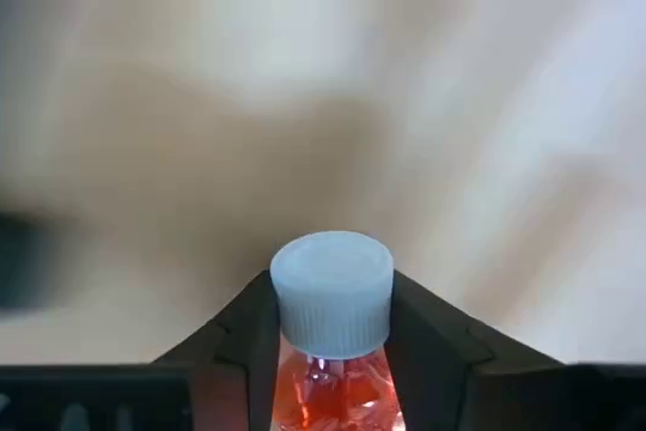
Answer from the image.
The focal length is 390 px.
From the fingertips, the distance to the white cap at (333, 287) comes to 2.5 centimeters.
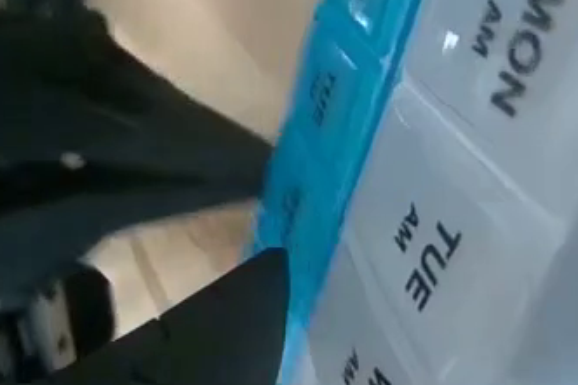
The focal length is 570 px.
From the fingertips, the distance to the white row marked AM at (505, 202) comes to 3.9 centimeters.
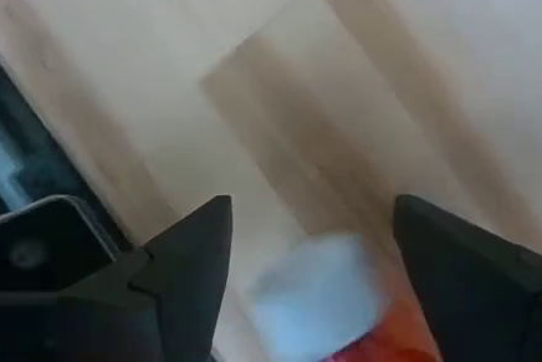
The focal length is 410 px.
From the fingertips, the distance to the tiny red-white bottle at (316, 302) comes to 3.1 centimeters.
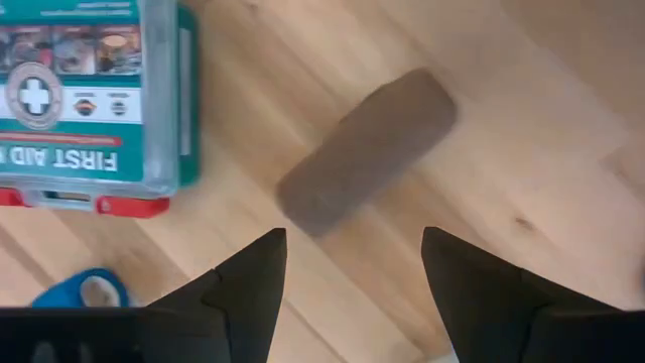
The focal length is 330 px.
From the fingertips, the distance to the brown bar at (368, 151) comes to 8.4 centimeters.
